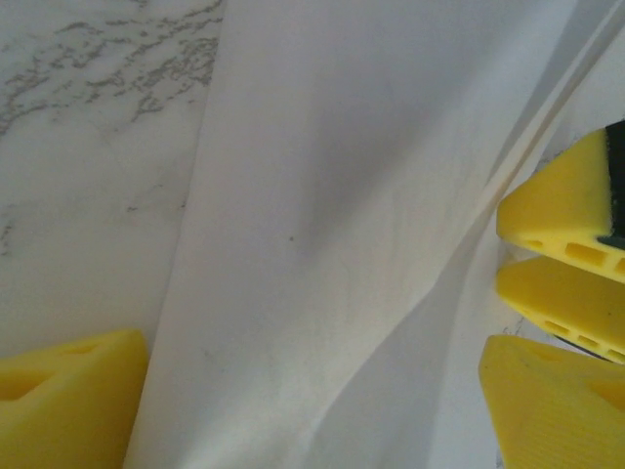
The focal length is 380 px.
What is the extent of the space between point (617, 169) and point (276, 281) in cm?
9.9

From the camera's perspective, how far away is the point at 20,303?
0.080m

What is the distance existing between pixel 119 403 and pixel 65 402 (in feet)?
0.063

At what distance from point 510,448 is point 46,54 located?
130 mm

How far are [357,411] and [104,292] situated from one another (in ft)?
0.312

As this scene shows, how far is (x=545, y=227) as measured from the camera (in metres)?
0.113

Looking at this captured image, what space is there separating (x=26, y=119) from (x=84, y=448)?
66mm

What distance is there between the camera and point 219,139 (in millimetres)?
101

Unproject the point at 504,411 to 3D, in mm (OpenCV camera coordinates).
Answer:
(43, 40, 84)

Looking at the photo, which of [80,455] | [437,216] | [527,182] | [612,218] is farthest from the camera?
[437,216]

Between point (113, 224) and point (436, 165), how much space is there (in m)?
0.116

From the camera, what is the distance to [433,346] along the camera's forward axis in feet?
0.517

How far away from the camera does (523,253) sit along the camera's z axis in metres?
0.191

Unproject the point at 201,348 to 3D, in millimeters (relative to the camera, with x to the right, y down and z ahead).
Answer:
(-29, 30, 101)

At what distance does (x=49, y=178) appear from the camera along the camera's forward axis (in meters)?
0.081

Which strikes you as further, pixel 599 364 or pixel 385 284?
pixel 385 284

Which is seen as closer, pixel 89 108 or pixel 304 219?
pixel 89 108

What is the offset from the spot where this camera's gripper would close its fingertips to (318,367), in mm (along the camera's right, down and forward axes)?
(2, 14, 29)

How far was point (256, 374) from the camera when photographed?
4.34 inches

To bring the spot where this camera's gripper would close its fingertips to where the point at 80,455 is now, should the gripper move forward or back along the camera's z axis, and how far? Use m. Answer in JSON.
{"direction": "back", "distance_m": 0.025}

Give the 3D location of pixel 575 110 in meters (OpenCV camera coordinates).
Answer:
(0.149, -0.068, 0.213)

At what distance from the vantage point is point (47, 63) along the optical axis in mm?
79

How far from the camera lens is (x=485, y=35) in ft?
0.530

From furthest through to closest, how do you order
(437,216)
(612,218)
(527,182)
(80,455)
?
(437,216) > (527,182) > (612,218) > (80,455)

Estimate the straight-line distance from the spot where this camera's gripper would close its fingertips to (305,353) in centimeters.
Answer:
2.6

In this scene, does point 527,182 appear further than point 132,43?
Yes

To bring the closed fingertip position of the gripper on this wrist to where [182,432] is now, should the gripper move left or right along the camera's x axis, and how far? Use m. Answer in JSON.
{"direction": "left", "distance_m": 0.035}
